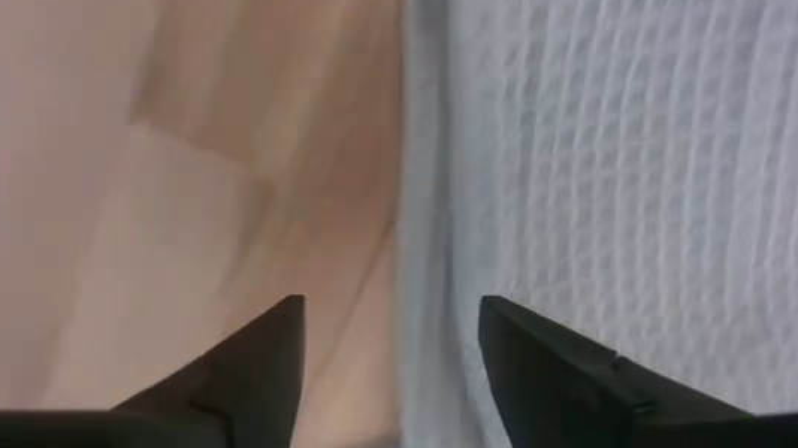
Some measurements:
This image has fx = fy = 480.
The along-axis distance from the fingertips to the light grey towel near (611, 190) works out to 4 cm.
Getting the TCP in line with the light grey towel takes 7 cm right and 2 cm up.
